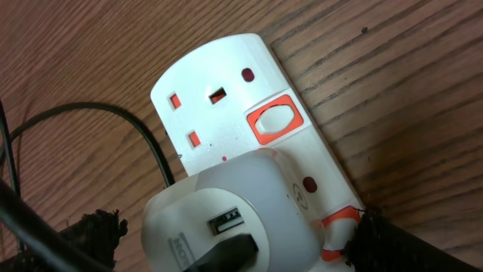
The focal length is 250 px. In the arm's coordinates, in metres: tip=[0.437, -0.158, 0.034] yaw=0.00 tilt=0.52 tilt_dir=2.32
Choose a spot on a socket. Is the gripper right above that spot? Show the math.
Socket: pixel (227, 114)
Where the gripper would land: (238, 224)
Offset right in the picture ≈ -0.012 m
Offset up in the picture ≈ 0.043 m
Picture right, in the arm's axes = (cos(yaw), sin(yaw)) = (cos(0.00), sin(0.00)) = (1.000, 0.000)
Picture up, in the arm's axes = (-sin(yaw), cos(yaw)) = (0.000, 1.000)
Move = offset right × picture right + offset up × picture up = -0.012 × (1.000, 0.000) + 0.043 × (0.000, 1.000) = (-0.012, 0.043) m
New position = tip + move = (0.437, -0.158) + (-0.012, 0.043) = (0.425, -0.115) m
Distance to move = √((-0.012)² + 0.043²) = 0.045 m
Lined up (within 0.02 m)? 0.045 ≥ 0.02, so no
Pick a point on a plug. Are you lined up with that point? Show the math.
Plug: pixel (227, 197)
Where the gripper would land: (238, 224)
Offset right in the picture ≈ 0.003 m
Offset up in the picture ≈ 0.016 m
Picture right, in the arm's axes = (cos(yaw), sin(yaw)) = (cos(0.00), sin(0.00)) = (1.000, 0.000)
Picture up, in the arm's axes = (-sin(yaw), cos(yaw)) = (0.000, 1.000)
Move = offset right × picture right + offset up × picture up = 0.003 × (1.000, 0.000) + 0.016 × (0.000, 1.000) = (0.003, 0.016) m
New position = tip + move = (0.437, -0.158) + (0.003, 0.016) = (0.440, -0.142) m
Distance to move = √(0.003² + 0.016²) = 0.016 m
Lined up (within 0.02 m)? 0.016 < 0.02, so yes
